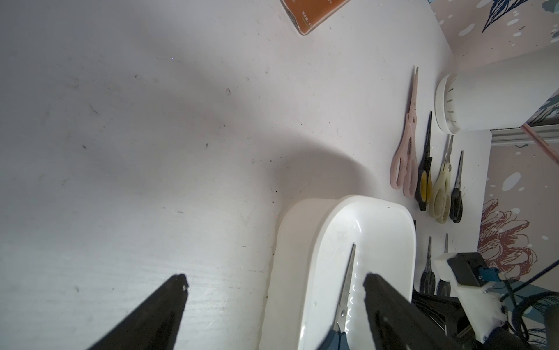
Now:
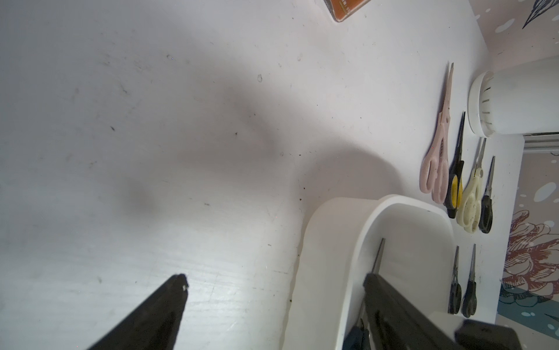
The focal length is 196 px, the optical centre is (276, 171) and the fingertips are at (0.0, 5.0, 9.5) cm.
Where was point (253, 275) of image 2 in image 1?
[229, 275]
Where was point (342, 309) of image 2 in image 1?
[304, 305]
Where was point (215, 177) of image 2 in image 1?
[188, 187]
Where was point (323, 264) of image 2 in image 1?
[290, 261]
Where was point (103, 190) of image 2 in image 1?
[78, 205]
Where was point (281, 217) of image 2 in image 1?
[255, 220]
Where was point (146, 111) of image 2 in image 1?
[117, 129]
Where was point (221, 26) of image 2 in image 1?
[188, 45]
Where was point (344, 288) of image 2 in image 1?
[305, 284]
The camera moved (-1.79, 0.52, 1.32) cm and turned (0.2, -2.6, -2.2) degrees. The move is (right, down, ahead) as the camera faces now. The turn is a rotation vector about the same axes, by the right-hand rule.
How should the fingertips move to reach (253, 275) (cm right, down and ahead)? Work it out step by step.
Match in image 1: (229, 275)
Lens distortion: small
Corrected for the turn = (229, 275) rotated by (-0.2, 2.6, 2.2) degrees = (234, 273)
Shift in x = 234 - 253 = -19 px
Pixels from centre = 234 - 276 = -42 px
Depth = (focal length × move right - pixels from centre × move ahead) / shift = (196 × (-1.79) - (-42) × 1.32) / (-19) = (-350.84 - (-55.44)) / (-19) = -295.4 / (-19) = 15.5 cm
Right of the camera ≈ -1.8 cm
Down from the camera ≈ 7.7 cm
From the fingertips = (right, down, depth) - fingertips = (-1.8, 7.7, 15.5) - (0.0, 5.0, 9.5) = (-1.8, 2.7, 6.0) cm
Between the fingers? no
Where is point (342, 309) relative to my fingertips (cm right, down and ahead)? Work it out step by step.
Match in image 1: (304, 305)
Lens distortion: small
Corrected for the turn = (304, 305) rotated by (-0.2, 2.6, 2.2) degrees = (308, 308)
Shift in x = 308 - 342 = -34 px
Pixels from centre = 308 - 276 = 32 px
Depth = (focal length × move right - pixels from centre × move ahead) / shift = (196 × (-1.79) - 32 × 1.32) / (-34) = (-350.84 - 42.24) / (-34) = -393.08 / (-34) = 11.6 cm
Right of the camera ≈ 3.9 cm
Down from the camera ≈ 7.7 cm
From the fingertips = (right, down, depth) - fingertips = (3.9, 7.7, 11.6) - (0.0, 5.0, 9.5) = (3.9, 2.7, 2.1) cm
Between the fingers? no
